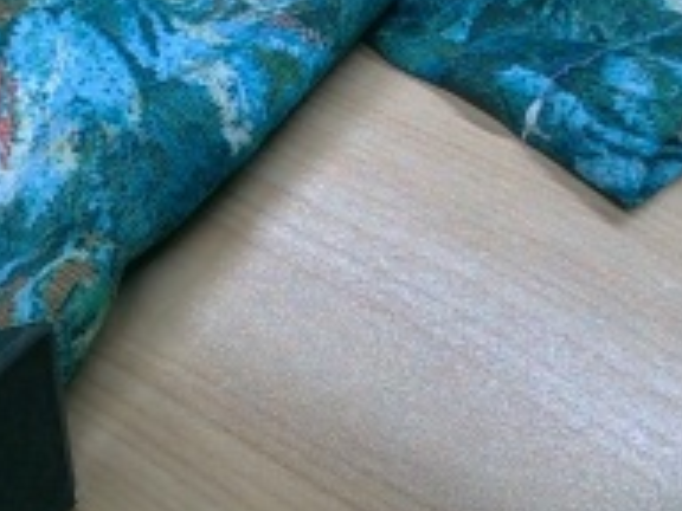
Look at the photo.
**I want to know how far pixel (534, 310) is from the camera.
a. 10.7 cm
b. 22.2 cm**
a

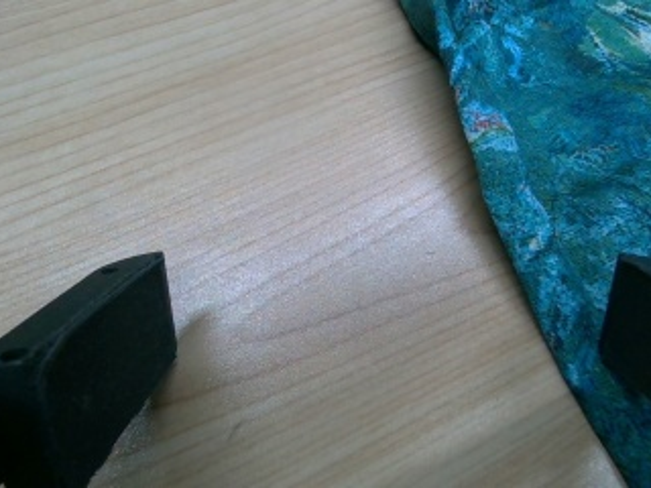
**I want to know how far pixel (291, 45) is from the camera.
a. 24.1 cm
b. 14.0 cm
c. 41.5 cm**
b

